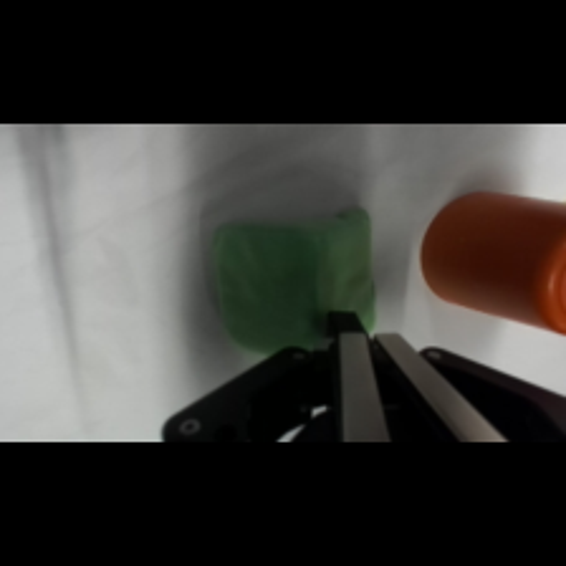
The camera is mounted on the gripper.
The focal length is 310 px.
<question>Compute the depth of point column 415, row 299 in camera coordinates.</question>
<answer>Its depth is about 218mm.</answer>
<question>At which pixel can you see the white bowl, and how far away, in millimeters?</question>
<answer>I can't find the white bowl in this picture.</answer>
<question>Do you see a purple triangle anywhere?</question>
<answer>No.</answer>
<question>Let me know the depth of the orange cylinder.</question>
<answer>Maybe 157mm.</answer>
